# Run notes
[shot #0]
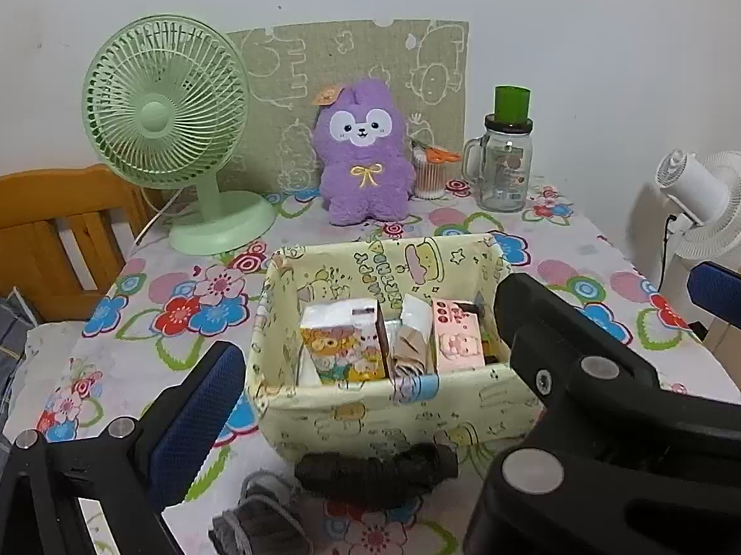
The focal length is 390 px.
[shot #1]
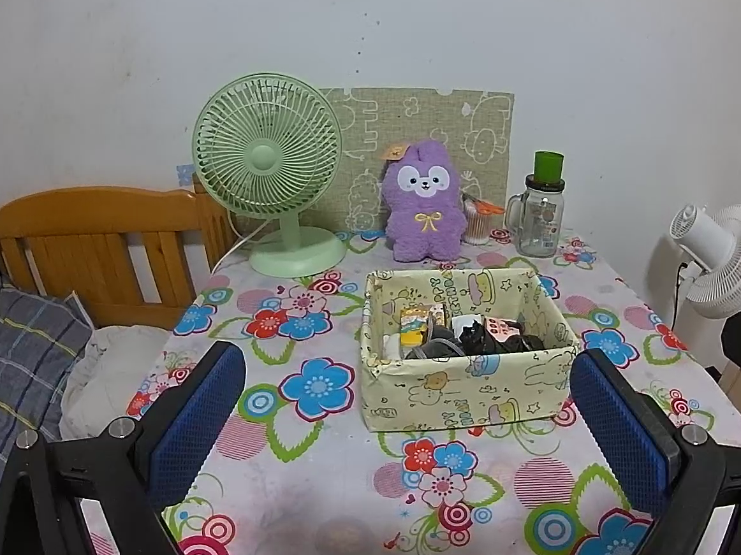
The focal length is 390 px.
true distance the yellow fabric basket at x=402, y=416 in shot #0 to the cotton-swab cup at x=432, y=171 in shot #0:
44.4 cm
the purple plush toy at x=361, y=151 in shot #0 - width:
12.9 cm
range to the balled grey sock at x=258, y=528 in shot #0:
18.0 cm
